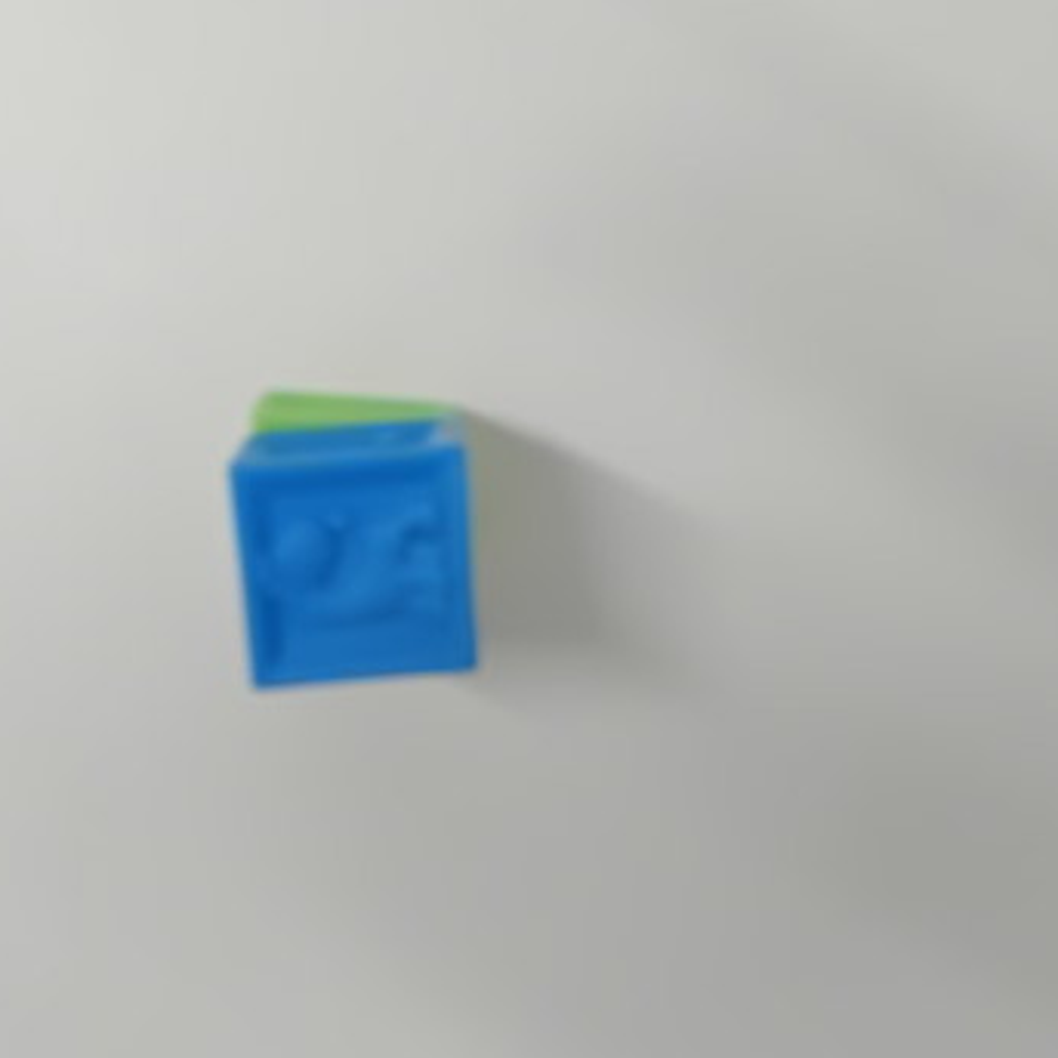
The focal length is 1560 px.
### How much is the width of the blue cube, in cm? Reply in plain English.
The span of the blue cube from edge to edge is 5.2 cm.

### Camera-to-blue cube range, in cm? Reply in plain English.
The camera's distance to the blue cube comes out to 35.8 cm.

